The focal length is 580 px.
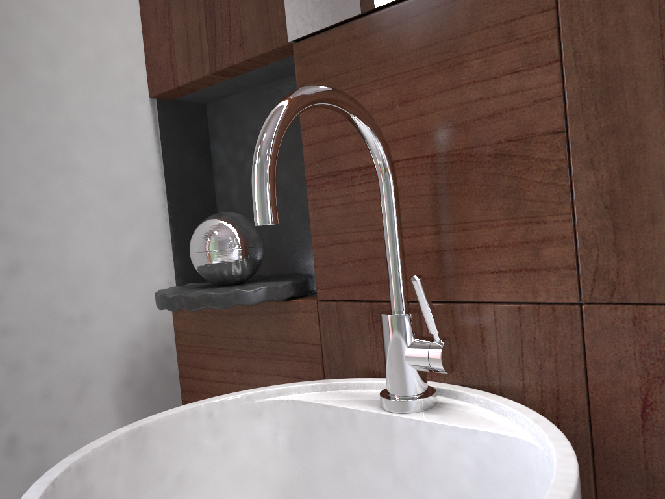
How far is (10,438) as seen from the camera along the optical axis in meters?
0.73

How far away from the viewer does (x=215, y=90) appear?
2.99 feet

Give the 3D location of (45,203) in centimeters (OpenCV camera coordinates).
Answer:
(-39, -6, 78)

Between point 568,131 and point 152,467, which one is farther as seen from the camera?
point 152,467

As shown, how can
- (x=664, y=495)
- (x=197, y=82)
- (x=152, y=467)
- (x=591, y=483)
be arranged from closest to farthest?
(x=664, y=495)
(x=591, y=483)
(x=152, y=467)
(x=197, y=82)

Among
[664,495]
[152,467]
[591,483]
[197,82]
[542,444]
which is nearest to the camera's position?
[542,444]

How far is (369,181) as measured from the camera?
2.13ft

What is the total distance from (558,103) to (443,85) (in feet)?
0.39

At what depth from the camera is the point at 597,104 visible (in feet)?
1.60

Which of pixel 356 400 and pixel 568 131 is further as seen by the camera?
pixel 356 400

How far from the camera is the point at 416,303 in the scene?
62 cm

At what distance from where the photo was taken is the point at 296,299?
0.75m

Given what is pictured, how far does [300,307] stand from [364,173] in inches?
7.8

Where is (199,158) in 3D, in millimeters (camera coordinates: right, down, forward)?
(-226, -154, 981)

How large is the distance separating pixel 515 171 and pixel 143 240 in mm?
582

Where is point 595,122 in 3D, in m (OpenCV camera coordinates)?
(0.22, -0.11, 0.49)

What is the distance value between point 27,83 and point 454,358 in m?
0.65

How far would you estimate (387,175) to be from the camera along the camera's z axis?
0.56 metres

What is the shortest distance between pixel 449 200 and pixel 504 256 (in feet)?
0.26

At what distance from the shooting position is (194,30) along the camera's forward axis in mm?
821

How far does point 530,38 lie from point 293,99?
23 centimetres

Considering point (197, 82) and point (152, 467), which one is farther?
point (197, 82)

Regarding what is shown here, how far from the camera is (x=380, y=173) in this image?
0.57 m
